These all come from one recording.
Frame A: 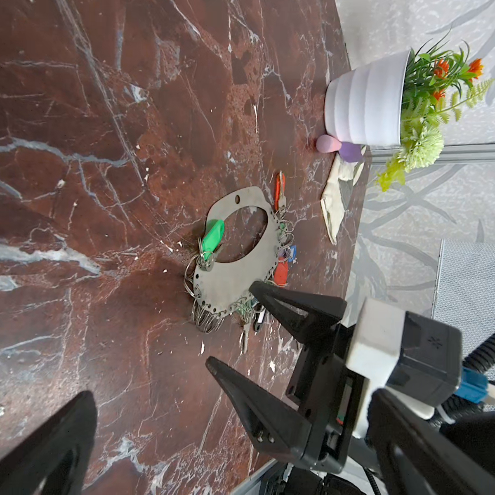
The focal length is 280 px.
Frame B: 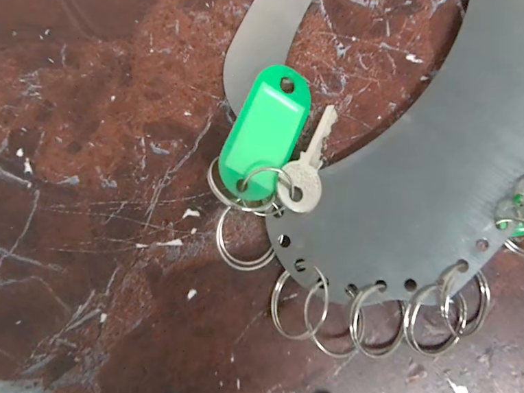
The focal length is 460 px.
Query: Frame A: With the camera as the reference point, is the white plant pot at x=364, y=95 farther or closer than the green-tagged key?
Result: farther
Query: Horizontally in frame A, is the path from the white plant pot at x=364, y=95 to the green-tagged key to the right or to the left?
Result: left
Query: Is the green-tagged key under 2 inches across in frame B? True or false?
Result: true
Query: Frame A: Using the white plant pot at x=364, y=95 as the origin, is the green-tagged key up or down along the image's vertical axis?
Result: down
